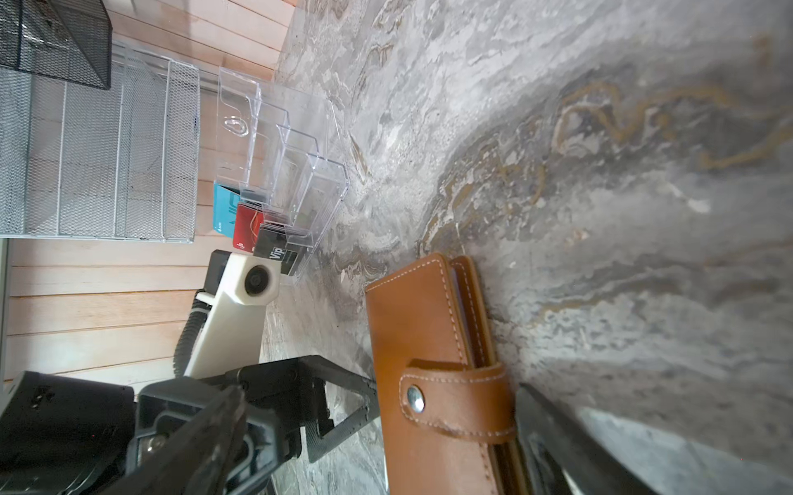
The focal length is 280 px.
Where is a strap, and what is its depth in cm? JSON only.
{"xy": [469, 401], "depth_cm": 9.2}
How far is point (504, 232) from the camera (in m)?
0.109
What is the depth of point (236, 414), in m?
0.086
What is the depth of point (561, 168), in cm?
9.2
